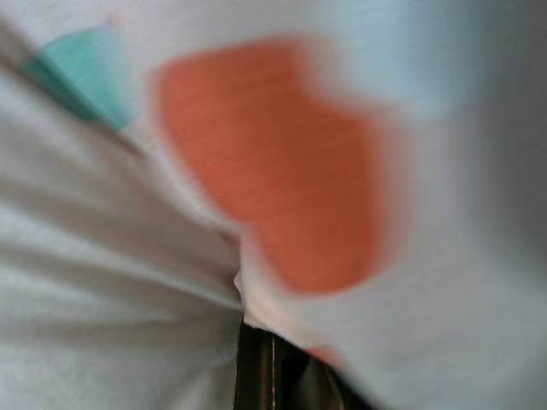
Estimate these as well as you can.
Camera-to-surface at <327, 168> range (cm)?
Roughly 8.0cm.
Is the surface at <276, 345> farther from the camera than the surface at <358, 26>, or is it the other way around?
That's the surface at <358, 26>.
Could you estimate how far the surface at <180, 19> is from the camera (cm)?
Somewhere near 7.7cm.
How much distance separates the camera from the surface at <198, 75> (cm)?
Roughly 7.7cm from the viewpoint.
